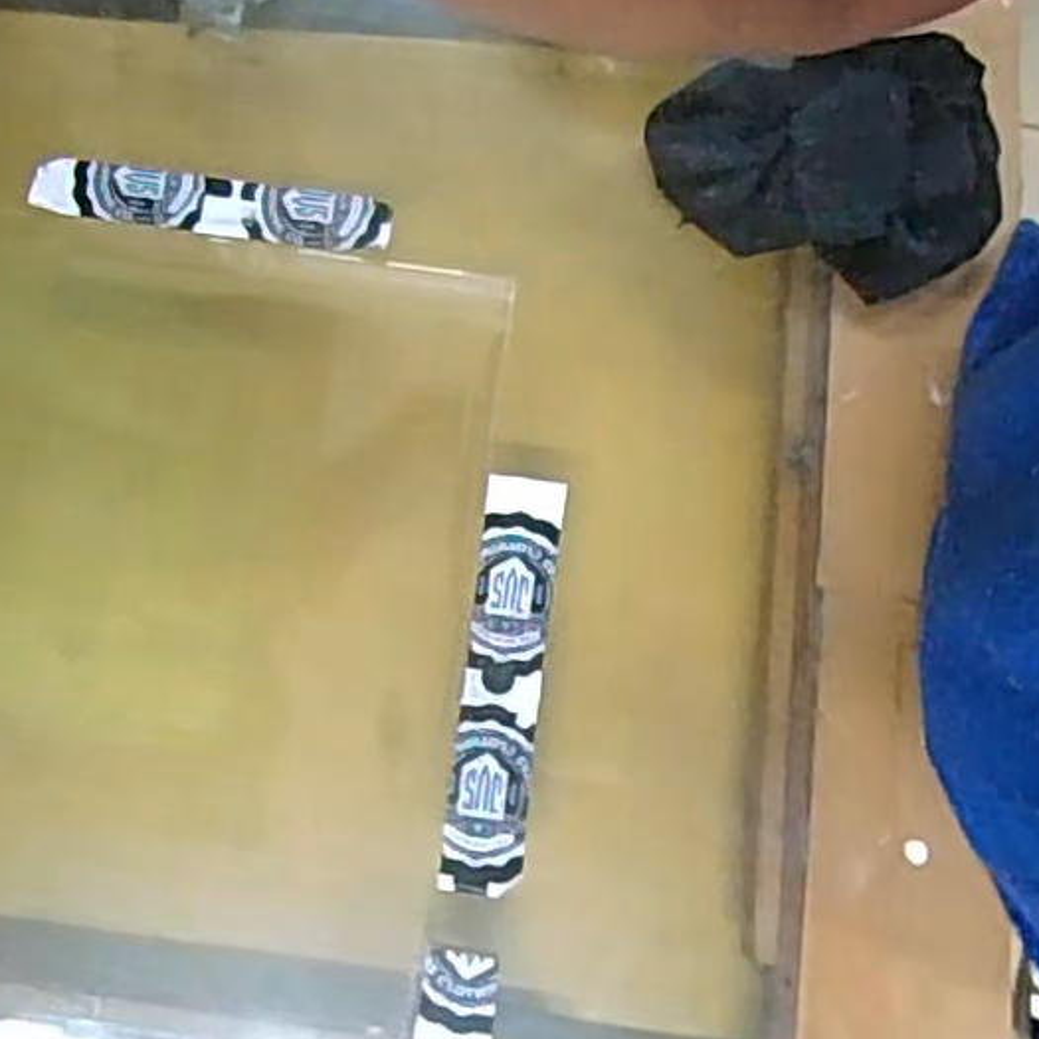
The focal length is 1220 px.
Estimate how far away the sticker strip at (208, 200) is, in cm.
54.0
